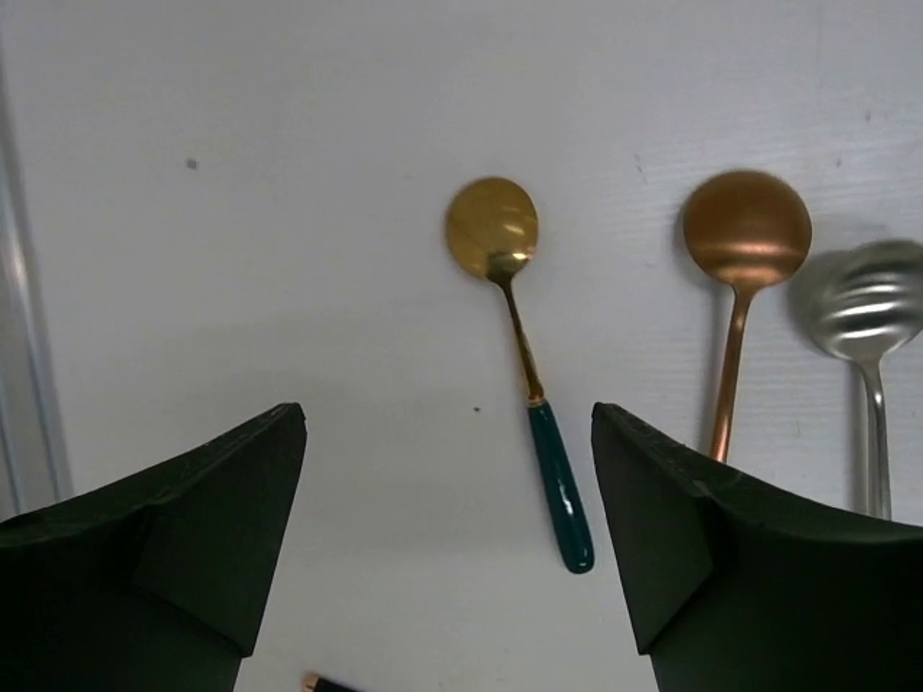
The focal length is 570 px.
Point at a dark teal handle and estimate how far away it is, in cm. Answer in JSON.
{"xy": [568, 519], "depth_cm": 25.6}
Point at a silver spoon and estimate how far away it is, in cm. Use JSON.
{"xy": [863, 310], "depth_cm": 21.4}
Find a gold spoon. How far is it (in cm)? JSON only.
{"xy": [744, 219], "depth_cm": 22.1}
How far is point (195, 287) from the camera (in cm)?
27.8
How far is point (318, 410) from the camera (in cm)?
27.6
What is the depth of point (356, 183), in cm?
25.7
